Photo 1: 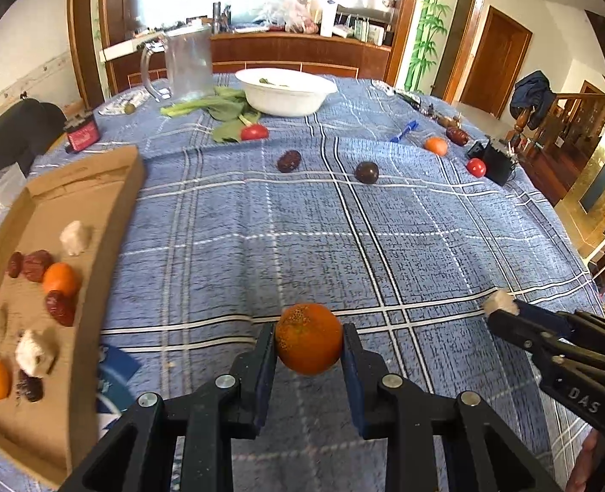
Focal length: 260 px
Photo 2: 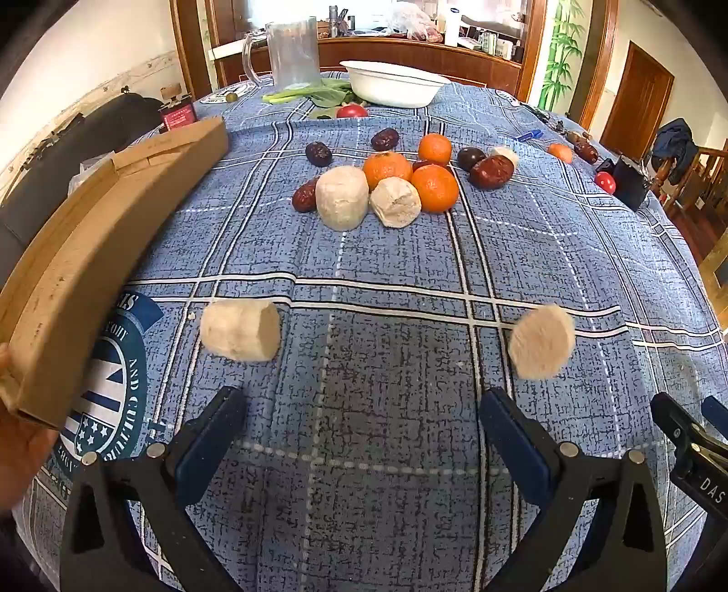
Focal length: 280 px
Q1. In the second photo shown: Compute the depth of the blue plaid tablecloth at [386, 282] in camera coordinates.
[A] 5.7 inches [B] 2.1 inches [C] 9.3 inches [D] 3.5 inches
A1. A

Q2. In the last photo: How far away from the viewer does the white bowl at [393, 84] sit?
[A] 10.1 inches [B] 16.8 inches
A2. A

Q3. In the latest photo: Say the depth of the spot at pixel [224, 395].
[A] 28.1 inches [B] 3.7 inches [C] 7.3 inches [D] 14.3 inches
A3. B

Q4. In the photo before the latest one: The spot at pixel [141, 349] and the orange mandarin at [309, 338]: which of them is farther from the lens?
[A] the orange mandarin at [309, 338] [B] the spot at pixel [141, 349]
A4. B

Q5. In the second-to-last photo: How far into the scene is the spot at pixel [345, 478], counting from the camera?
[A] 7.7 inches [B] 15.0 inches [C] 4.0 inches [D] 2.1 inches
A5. C

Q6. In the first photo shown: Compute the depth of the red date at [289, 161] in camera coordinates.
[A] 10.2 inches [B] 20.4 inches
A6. A

